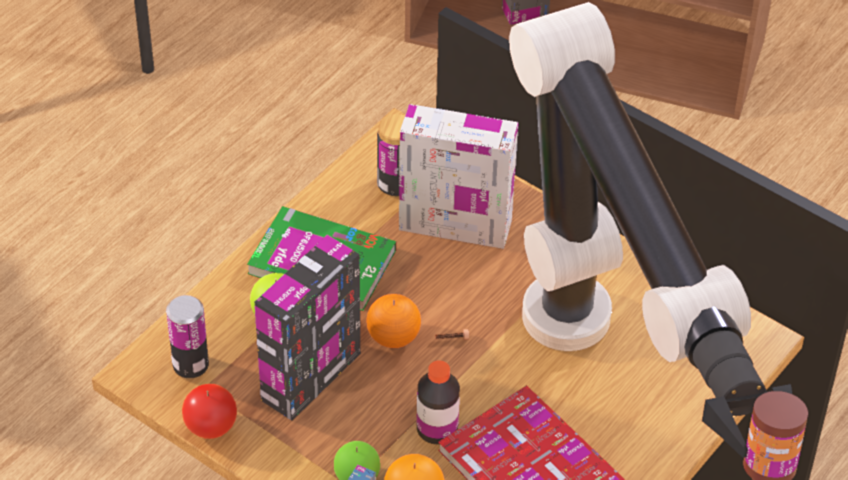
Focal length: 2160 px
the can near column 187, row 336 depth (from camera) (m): 3.07
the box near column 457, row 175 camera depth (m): 3.22
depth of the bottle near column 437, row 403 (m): 3.01
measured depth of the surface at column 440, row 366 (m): 3.00
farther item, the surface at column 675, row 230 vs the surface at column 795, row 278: surface at column 795, row 278
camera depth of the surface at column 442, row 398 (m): 3.00
